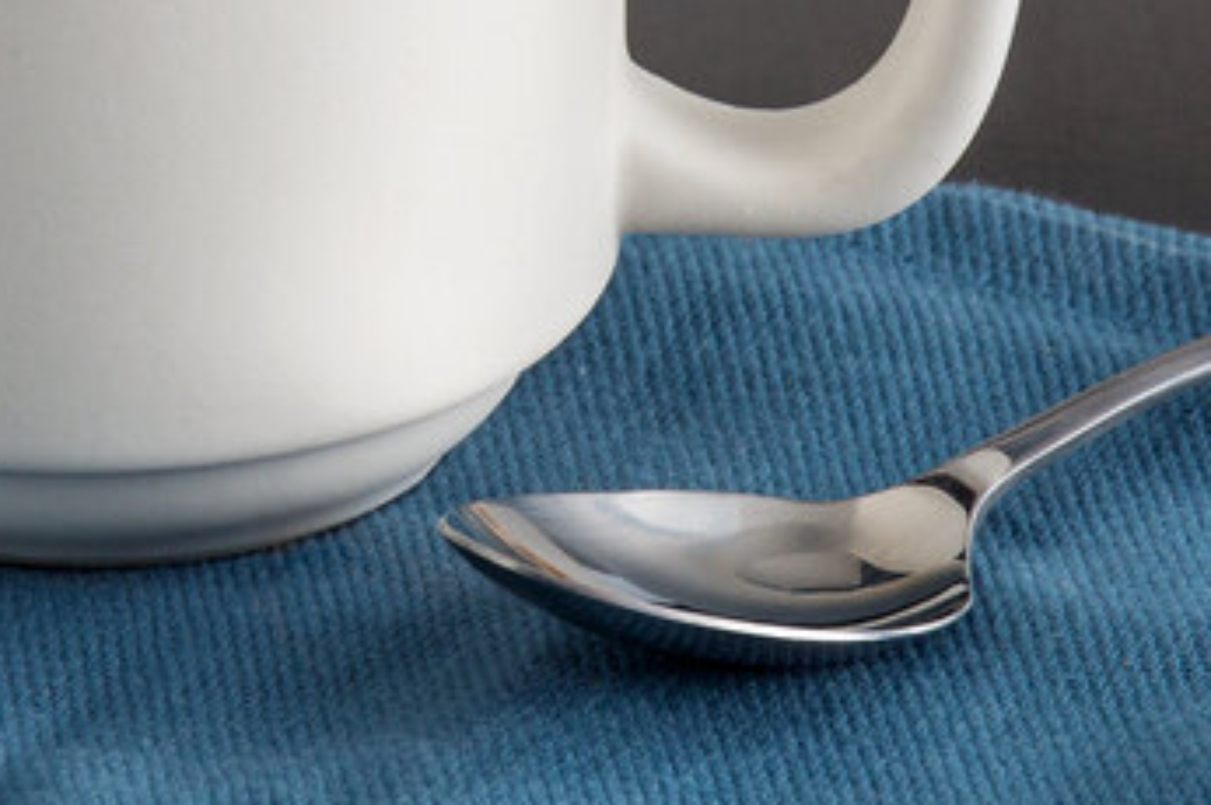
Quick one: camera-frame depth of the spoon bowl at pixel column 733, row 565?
16.2 inches
